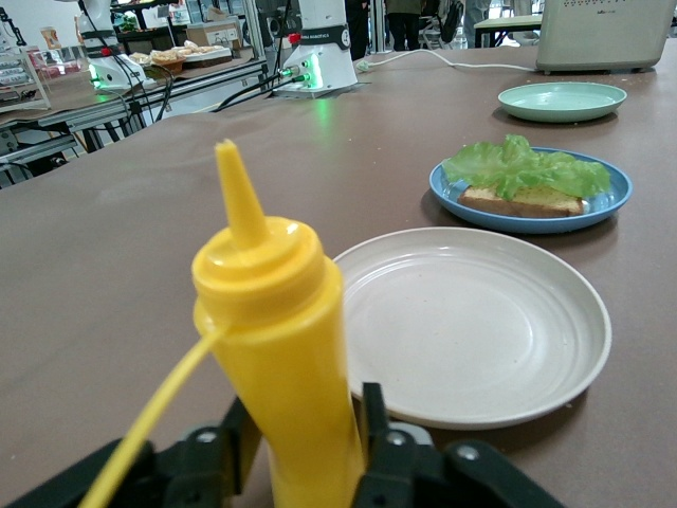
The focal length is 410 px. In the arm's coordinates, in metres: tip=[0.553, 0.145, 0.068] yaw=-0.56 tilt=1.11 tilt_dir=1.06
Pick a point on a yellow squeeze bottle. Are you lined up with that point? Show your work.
Yellow squeeze bottle: pixel (269, 286)
Where the gripper would land, going straight down: (336, 493)
Offset right in the picture ≈ 0.004 m
Offset up in the picture ≈ -0.028 m (as if seen from straight overhead; perspective puts the point's pixel above the landing spot)
Picture right, in the arm's axes = (cos(yaw), sin(yaw)) = (cos(-0.56), sin(-0.56)) = (0.847, -0.531)
Picture up, in the arm's axes = (-sin(yaw), cos(yaw)) = (0.531, 0.847)
Move = offset right * picture right + offset up * picture up = 0.004 * (0.847, -0.531) + (-0.028) * (0.531, 0.847) = (-0.011, -0.026) m
Goal = tip + move = (0.553, 0.145) + (-0.011, -0.026) = (0.542, 0.119) m
Distance to move = sqrt((-0.011)^2 + (-0.026)^2) = 0.028 m
Lined up (within 0.02 m)? 0.028 >= 0.02, so no
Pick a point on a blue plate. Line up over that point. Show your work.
Blue plate: pixel (600, 206)
Where the gripper would land, going straight down: (336, 493)
Offset right in the picture ≈ 0.254 m
Offset up in the picture ≈ 0.236 m
Picture right, in the arm's axes = (cos(yaw), sin(yaw)) = (cos(-0.56), sin(-0.56)) = (0.847, -0.531)
Picture up, in the arm's axes = (-sin(yaw), cos(yaw)) = (0.531, 0.847)
Move = offset right * picture right + offset up * picture up = 0.254 * (0.847, -0.531) + 0.236 * (0.531, 0.847) = (0.340, 0.065) m
Goal = tip + move = (0.553, 0.145) + (0.340, 0.065) = (0.893, 0.210) m
Distance to move = sqrt(0.340^2 + 0.065^2) = 0.346 m
Lined up already (within 0.02 m)? 0.346 >= 0.02, so no
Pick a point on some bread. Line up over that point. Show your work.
Bread: pixel (532, 201)
Where the gripper would land, going straight down: (336, 493)
Offset right in the picture ≈ 0.199 m
Offset up in the picture ≈ 0.256 m
Picture right, in the arm's axes = (cos(yaw), sin(yaw)) = (cos(-0.56), sin(-0.56)) = (0.847, -0.531)
Picture up, in the arm's axes = (-sin(yaw), cos(yaw)) = (0.531, 0.847)
Move = offset right * picture right + offset up * picture up = 0.199 * (0.847, -0.531) + 0.256 * (0.531, 0.847) = (0.304, 0.111) m
Goal = tip + move = (0.553, 0.145) + (0.304, 0.111) = (0.857, 0.256) m
Distance to move = sqrt(0.304^2 + 0.111^2) = 0.324 m
Lined up already (within 0.02 m)? 0.324 >= 0.02, so no
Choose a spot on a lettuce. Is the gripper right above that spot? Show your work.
Lettuce: pixel (509, 166)
Where the gripper would land, going straight down: (336, 493)
Offset right in the picture ≈ 0.194 m
Offset up in the picture ≈ 0.312 m
Picture right, in the arm's axes = (cos(yaw), sin(yaw)) = (cos(-0.56), sin(-0.56)) = (0.847, -0.531)
Picture up, in the arm's axes = (-sin(yaw), cos(yaw)) = (0.531, 0.847)
Move = offset right * picture right + offset up * picture up = 0.194 * (0.847, -0.531) + 0.312 * (0.531, 0.847) = (0.330, 0.161) m
Goal = tip + move = (0.553, 0.145) + (0.330, 0.161) = (0.883, 0.306) m
Distance to move = sqrt(0.330^2 + 0.161^2) = 0.367 m
Lined up (within 0.02 m)? 0.367 >= 0.02, so no
